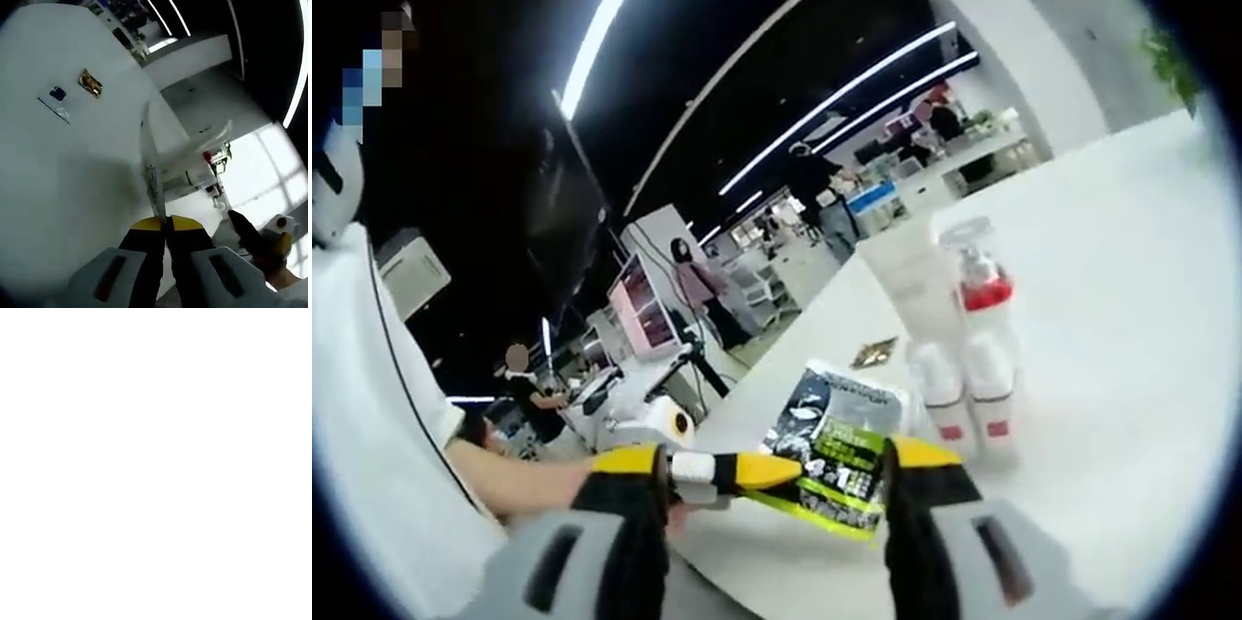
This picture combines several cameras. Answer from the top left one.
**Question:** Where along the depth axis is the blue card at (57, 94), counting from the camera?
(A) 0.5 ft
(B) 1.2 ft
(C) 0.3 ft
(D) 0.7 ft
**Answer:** (A) 0.5 ft

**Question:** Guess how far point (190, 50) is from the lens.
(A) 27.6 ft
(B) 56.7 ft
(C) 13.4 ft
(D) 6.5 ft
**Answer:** (D) 6.5 ft

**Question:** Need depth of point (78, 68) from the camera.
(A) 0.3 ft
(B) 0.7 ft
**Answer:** (B) 0.7 ft

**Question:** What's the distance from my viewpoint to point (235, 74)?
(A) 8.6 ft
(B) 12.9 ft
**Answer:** (A) 8.6 ft

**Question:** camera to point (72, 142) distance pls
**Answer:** 0.5 ft.

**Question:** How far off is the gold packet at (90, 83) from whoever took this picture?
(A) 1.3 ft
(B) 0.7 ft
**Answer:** (B) 0.7 ft

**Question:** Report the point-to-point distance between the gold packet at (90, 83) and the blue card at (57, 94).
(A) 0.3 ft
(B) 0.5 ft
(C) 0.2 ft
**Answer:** (A) 0.3 ft

